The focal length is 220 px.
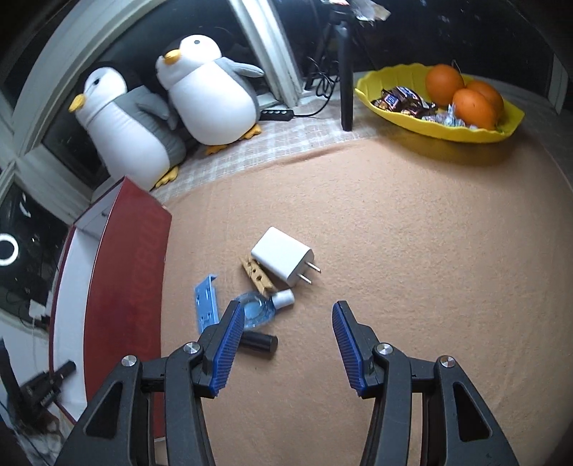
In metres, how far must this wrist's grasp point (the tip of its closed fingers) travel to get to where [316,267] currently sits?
0.066

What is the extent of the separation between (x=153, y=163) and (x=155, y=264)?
0.194 metres

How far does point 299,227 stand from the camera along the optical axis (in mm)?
223

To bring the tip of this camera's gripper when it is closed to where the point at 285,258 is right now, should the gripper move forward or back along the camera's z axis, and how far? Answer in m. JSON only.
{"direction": "forward", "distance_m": 0.058}

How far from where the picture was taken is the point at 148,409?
5.3cm

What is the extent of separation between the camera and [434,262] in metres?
0.166

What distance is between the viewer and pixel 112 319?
0.159 meters

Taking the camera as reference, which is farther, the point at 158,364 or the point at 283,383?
the point at 283,383

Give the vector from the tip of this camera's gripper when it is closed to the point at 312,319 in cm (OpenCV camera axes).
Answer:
(2.0, 2.3, 5.1)

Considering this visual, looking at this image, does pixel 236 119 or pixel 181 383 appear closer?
pixel 181 383

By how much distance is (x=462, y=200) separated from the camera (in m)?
0.178

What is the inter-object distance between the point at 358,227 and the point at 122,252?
0.821 ft

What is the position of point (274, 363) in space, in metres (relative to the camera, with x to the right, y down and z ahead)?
(-0.011, 0.098, 0.172)

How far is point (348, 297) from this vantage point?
17.9 centimetres

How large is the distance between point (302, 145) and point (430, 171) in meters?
0.171

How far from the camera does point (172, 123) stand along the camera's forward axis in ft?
0.977

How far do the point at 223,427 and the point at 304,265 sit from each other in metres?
0.178

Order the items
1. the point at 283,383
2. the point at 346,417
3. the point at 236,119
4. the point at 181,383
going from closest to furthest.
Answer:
the point at 181,383 → the point at 346,417 → the point at 283,383 → the point at 236,119

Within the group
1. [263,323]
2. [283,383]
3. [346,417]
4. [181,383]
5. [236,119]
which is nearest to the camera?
[181,383]

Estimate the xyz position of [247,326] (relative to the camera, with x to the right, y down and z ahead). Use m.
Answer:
(-0.035, 0.069, 0.186)

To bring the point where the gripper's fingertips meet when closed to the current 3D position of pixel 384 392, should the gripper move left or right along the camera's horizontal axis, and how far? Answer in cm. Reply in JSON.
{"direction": "right", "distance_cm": 2.9}

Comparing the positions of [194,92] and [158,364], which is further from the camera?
[194,92]

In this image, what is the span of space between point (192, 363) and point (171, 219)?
28.1cm

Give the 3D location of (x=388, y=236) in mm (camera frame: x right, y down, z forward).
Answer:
(94, -11, 190)

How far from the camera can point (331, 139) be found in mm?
269

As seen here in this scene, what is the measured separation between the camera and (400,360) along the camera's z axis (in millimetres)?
67

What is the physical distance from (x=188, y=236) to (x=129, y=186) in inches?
4.17
